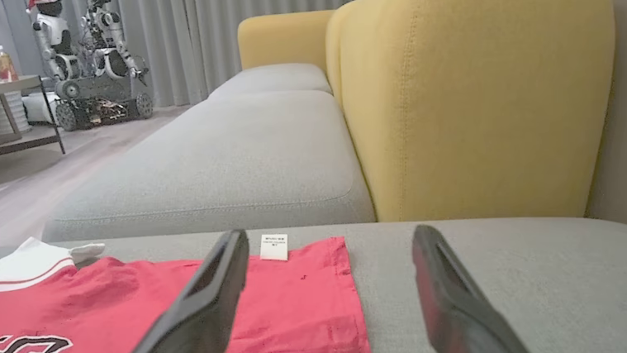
Is pixel (x=566, y=242) farther from the camera than pixel (x=126, y=294)? Format: JSON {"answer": true}
Guess how far pixel (x=145, y=177) is from the lens. I need it in mm. Roughly is fine. Format: JSON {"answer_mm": 739}
Distance of pixel (x=54, y=88) from the lens in mm? Roughly is fine. Format: JSON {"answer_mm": 3421}
Please determine how far apart pixel (x=581, y=58) and pixel (x=54, y=88) are. I need it in mm. Roughly is fine. Format: JSON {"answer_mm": 3850}
Which of the two, pixel (x=581, y=58) or pixel (x=45, y=109), is further from the camera? Format: JSON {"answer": "pixel (x=45, y=109)"}
Report the depth value at pixel (x=544, y=109). I need it in mm. Roughly is fine. Format: JSON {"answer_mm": 534}
Based on this photo, what's the distance between pixel (x=566, y=242) and pixel (x=145, y=177) in mm? Roughly is fine. Format: JSON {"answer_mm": 655}
